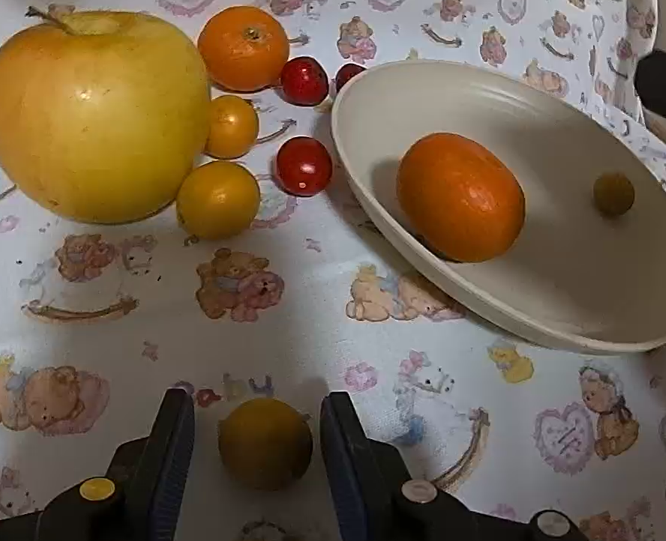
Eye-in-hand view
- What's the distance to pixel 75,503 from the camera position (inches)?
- It's roughly 2.5 inches from the lens.
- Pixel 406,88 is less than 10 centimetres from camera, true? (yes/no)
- no
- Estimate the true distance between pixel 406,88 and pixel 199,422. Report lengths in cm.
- ~19.9 centimetres
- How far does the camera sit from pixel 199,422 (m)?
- Estimated at 0.122 metres.
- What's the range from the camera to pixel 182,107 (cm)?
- It's roughly 14.4 centimetres from the lens.
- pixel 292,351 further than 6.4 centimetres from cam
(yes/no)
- yes
